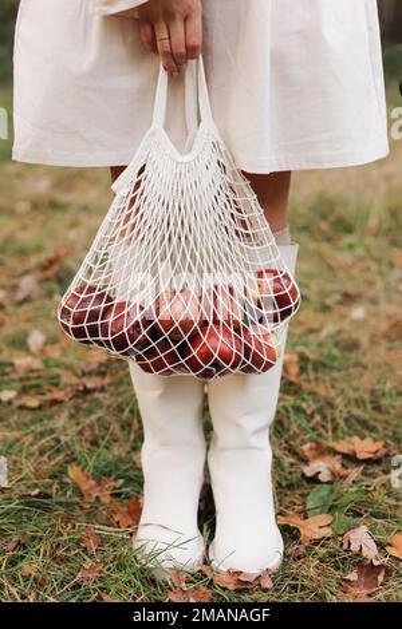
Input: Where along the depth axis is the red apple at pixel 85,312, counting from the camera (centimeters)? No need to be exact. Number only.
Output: 149
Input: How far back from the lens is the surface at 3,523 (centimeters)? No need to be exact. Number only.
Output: 169
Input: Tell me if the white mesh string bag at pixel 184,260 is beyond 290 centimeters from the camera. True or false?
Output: false
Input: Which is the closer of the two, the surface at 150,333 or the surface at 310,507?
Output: surface at 150,333
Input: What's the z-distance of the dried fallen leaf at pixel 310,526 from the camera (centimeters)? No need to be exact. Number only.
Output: 170
